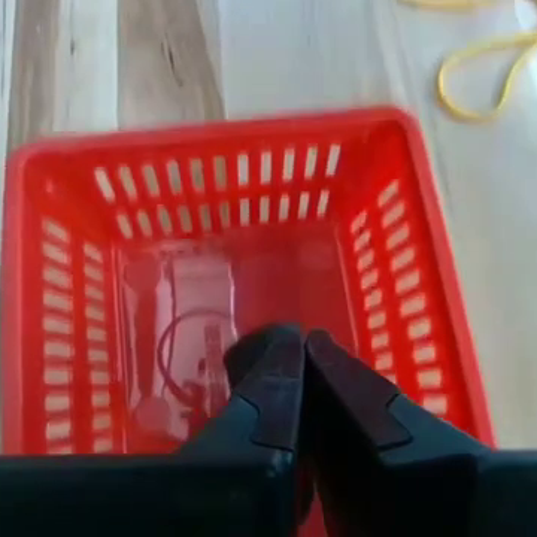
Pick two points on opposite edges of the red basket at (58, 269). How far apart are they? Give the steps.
Actual span ≈ 11.5 cm
Edges: (3, 286), (456, 276)
Apparent span = √((456 − 3)² + (286 − 276)²) = 453 px
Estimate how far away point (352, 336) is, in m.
0.17
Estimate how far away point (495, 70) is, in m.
0.21
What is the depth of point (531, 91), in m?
0.21
